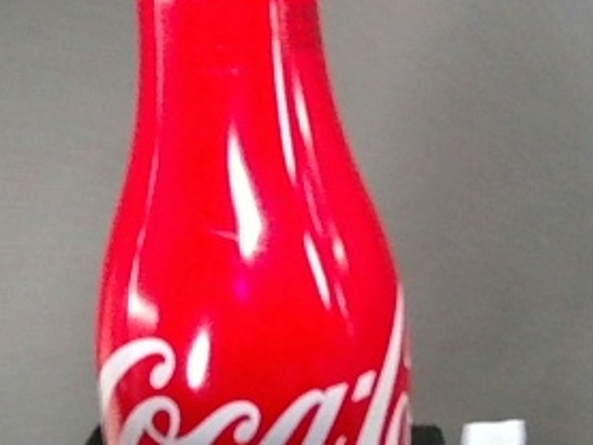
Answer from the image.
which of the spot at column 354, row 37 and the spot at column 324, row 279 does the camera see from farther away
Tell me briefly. the spot at column 354, row 37
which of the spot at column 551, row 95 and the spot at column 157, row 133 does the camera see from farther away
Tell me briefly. the spot at column 551, row 95
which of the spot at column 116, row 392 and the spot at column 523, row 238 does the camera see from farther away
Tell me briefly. the spot at column 523, row 238
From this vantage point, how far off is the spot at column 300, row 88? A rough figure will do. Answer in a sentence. The depth is 112 millimeters.
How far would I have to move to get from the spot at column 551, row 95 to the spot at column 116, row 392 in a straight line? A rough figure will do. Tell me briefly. roughly 171 millimeters
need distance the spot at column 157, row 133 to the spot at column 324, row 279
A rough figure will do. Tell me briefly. About 30 millimeters.
